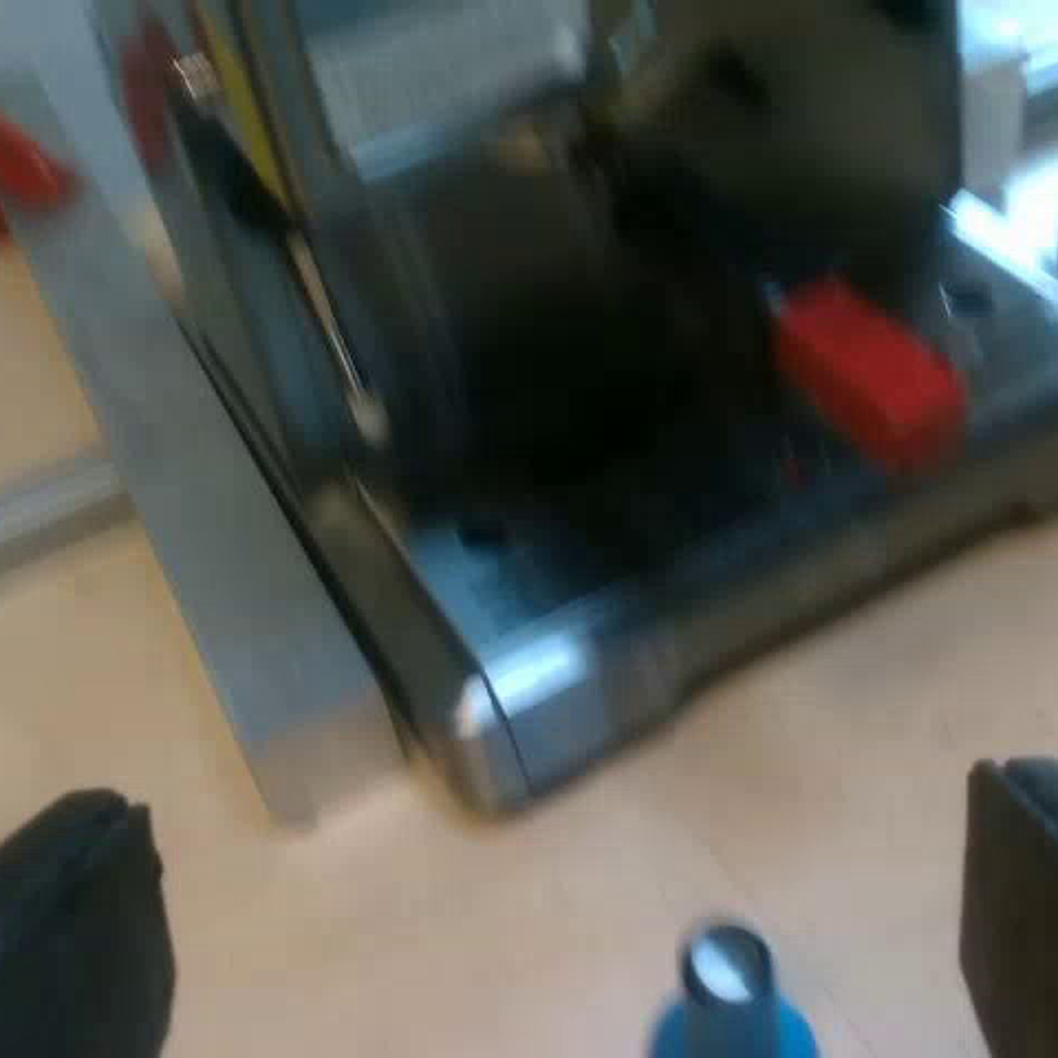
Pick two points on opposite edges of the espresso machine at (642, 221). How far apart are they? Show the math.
True size ~ 32.5 cm
Edge pixels: (247, 438), (955, 51)
Size in pixels = sqrt((955 - 247)**2 + (438 - 51)**2) = 807 px
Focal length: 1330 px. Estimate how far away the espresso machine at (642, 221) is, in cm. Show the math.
Distance from the camera = focal length * true size / size in pixels = 1330 * 32.5 / 807 = 53.6 cm
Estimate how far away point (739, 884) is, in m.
0.44
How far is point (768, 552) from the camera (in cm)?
47.4
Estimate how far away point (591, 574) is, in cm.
47.1
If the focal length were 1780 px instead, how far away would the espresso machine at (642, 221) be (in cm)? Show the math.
Distance from the camera = focal length * true size / size in pixels = 1780 * 32.5 / 807 = 71.7 cm
